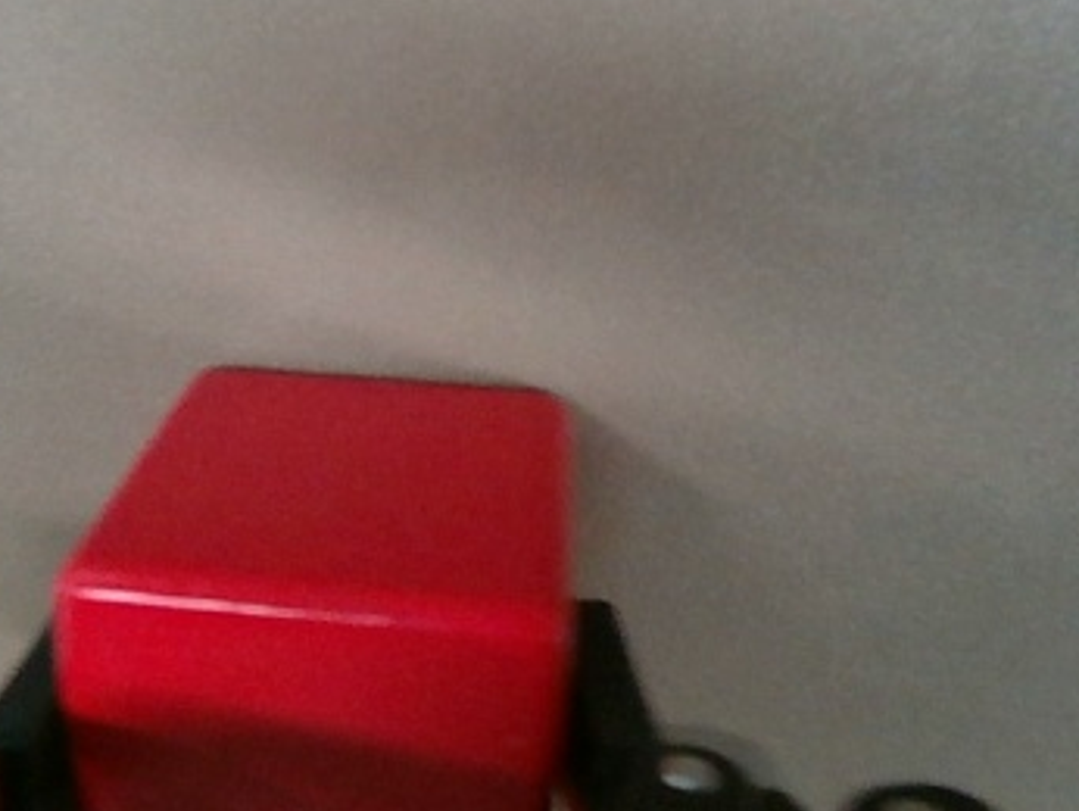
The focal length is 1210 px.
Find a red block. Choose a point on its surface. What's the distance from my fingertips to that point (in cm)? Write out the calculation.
Where the fingertips would meet: pixel (335, 707), depth ≈ 16.4 cm
Red block: pixel (316, 597), depth ≈ 11.7 cm
Ahead = object depth - fingertip depth = 11.7 - 16.4 = -4.7 cm
Right of the fingertips ≈ 0.1 cm
Down from the fingertips ≈ -2.9 cm
Distance = sqrt(ahead^2 + right^2 + down^2) = sqrt((-4.7)^2 + 0.1^2 + (-2.9)^2) = 5.5 cm
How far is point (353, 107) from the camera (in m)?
0.148
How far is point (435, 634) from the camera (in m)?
0.116
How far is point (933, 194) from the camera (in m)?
0.142
